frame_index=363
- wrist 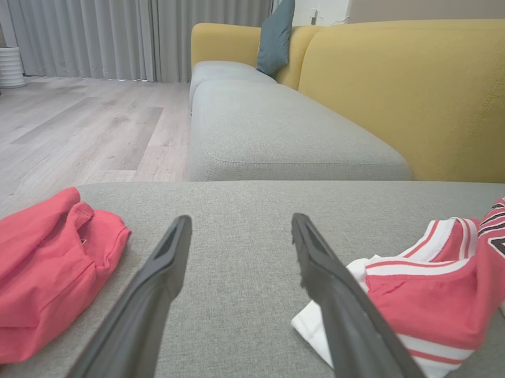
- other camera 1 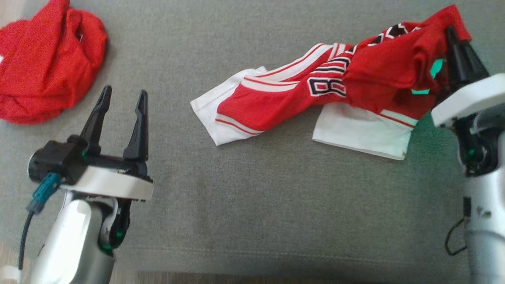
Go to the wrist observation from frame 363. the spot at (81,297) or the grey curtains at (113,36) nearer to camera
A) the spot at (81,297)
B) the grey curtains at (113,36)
A) the spot at (81,297)

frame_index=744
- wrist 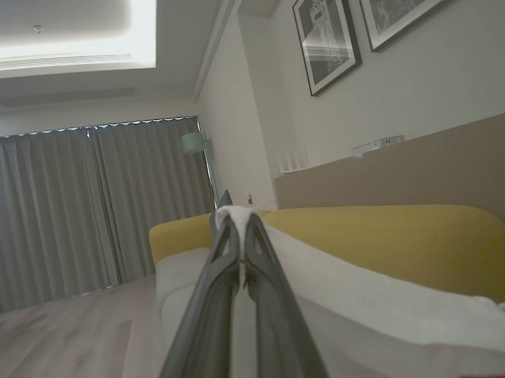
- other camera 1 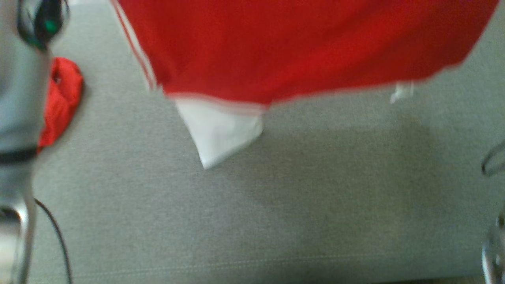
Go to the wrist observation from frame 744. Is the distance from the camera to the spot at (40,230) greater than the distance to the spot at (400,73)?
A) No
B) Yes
B) Yes

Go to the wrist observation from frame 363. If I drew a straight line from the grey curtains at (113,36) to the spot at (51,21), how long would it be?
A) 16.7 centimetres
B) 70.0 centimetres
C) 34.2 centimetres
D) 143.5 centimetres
B) 70.0 centimetres

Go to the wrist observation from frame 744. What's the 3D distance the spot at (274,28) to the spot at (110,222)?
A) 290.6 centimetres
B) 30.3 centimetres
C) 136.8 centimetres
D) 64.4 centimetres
A) 290.6 centimetres

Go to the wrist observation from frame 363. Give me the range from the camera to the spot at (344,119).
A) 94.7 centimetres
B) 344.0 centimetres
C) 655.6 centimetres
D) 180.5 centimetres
A) 94.7 centimetres

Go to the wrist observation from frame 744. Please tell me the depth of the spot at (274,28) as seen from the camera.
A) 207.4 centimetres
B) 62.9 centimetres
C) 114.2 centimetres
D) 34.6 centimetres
A) 207.4 centimetres

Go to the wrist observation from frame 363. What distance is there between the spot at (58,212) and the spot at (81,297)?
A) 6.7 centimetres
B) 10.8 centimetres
B) 10.8 centimetres

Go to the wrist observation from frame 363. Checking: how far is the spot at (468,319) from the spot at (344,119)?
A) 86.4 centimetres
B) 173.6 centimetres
A) 86.4 centimetres

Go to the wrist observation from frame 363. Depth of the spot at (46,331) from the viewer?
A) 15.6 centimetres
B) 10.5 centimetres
A) 15.6 centimetres

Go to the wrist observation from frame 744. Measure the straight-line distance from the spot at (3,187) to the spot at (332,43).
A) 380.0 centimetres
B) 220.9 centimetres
A) 380.0 centimetres

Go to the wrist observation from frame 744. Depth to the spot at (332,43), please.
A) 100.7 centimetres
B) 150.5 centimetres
B) 150.5 centimetres

